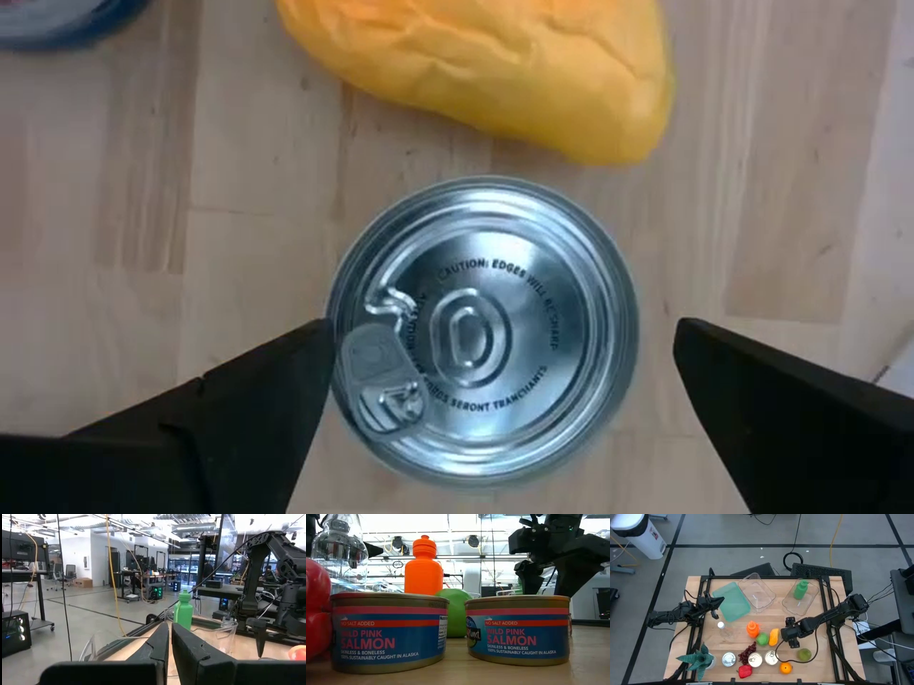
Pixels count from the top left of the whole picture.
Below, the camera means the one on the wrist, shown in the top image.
(1) In a straight line, how far is the silver-topped salmon can at (484, 336) from the fingertips? In cm, please.
Solution: 1.6 centimetres
